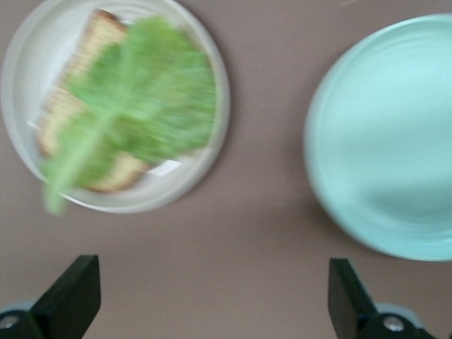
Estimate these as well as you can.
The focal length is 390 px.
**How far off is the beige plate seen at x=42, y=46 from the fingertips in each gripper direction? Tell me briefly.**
Move 169 mm left, 108 mm up and 203 mm forward.

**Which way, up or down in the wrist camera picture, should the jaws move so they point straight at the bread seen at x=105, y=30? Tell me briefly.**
Shift up.

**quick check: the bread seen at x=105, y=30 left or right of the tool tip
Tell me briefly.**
For the bread seen at x=105, y=30, it's left.

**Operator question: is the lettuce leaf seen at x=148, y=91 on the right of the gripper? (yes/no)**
no

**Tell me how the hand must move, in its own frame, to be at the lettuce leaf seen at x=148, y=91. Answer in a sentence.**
It's 65 mm left, 68 mm up and 162 mm forward in the gripper's frame.

